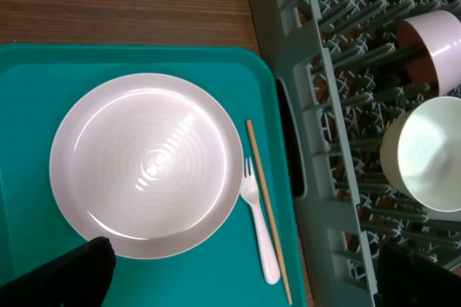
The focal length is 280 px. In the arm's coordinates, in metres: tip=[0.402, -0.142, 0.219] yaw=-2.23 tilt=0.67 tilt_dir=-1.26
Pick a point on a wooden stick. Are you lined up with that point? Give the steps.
Wooden stick: pixel (248, 122)
Spot straight below the gripper: (161, 199)
Offset right in the image ≈ 0.099 m
Offset up in the image ≈ 0.092 m
Image right, in the arm's axes = (cos(yaw), sin(yaw)) = (cos(-2.23), sin(-2.23)) = (-0.612, -0.790)
Image up, in the arm's axes = (-sin(yaw), cos(yaw)) = (0.790, -0.612)
Move = offset right × image right + offset up × image up = 0.099 × (-0.612, -0.790) + 0.092 × (0.790, -0.612) = (0.012, -0.135) m
Goal = tip + move = (0.402, -0.142) + (0.012, -0.135) = (0.414, -0.277) m
Length of the move = √(0.012² + (-0.135)²) = 0.136 m
Lined up (within 0.02 m)? 0.136 ≥ 0.02, so no
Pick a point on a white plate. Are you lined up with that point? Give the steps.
White plate: pixel (148, 159)
Spot straight below the gripper: (161, 199)
Offset right in the image ≈ -0.016 m
Offset up in the image ≈ 0.043 m
Image right, in the arm's axes = (cos(yaw), sin(yaw)) = (cos(-2.23), sin(-2.23)) = (-0.612, -0.790)
Image up, in the arm's axes = (-sin(yaw), cos(yaw)) = (0.790, -0.612)
Move = offset right × image right + offset up × image up = -0.016 × (-0.612, -0.790) + 0.043 × (0.790, -0.612) = (0.044, -0.014) m
Goal = tip + move = (0.402, -0.142) + (0.044, -0.014) = (0.446, -0.156) m
Length of the move = √(0.044² + (-0.014)²) = 0.046 m
Lined up (within 0.02 m)? 0.046 ≥ 0.02, so no
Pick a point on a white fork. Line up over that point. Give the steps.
White fork: pixel (248, 186)
Spot straight below the gripper: (161, 199)
Offset right in the image ≈ 0.099 m
Offset up in the image ≈ 0.015 m
Image right, in the arm's axes = (cos(yaw), sin(yaw)) = (cos(-2.23), sin(-2.23)) = (-0.612, -0.790)
Image up, in the arm's axes = (-sin(yaw), cos(yaw)) = (0.790, -0.612)
Move = offset right × image right + offset up × image up = 0.099 × (-0.612, -0.790) + 0.015 × (0.790, -0.612) = (-0.049, -0.087) m
Goal = tip + move = (0.402, -0.142) + (-0.049, -0.087) = (0.353, -0.229) m
Length of the move = √((-0.049)² + (-0.087)²) = 0.100 m
Lined up already (within 0.02 m)? 0.100 ≥ 0.02, so no
